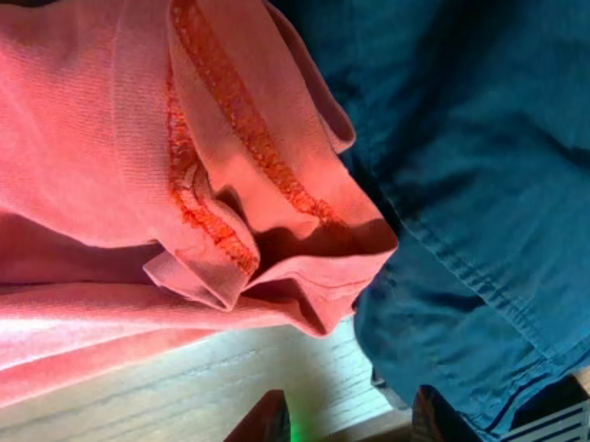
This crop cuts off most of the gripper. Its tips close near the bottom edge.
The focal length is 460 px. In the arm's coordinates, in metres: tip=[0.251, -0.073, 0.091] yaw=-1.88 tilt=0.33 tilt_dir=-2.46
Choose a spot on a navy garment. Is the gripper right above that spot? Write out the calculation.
Navy garment: pixel (566, 171)
Where the gripper would land: (294, 255)
Gap right in the picture ≈ 0.088 m
Gap up in the picture ≈ 0.022 m
Picture right, in the arm's axes = (cos(yaw), sin(yaw)) = (cos(-1.88), sin(-1.88)) = (-0.304, -0.953)
Picture up, in the arm's axes = (-sin(yaw), cos(yaw)) = (0.953, -0.304)
Move = gap right * picture right + gap up * picture up = 0.088 * (-0.304, -0.953) + 0.022 * (0.953, -0.304) = (-0.006, -0.091) m
New position = tip + move = (0.251, -0.073) + (-0.006, -0.091) = (0.245, -0.164) m
Length of the move = sqrt((-0.006)^2 + (-0.091)^2) = 0.091 m
Lined up (within 0.02 m)? 0.091 >= 0.02, so no
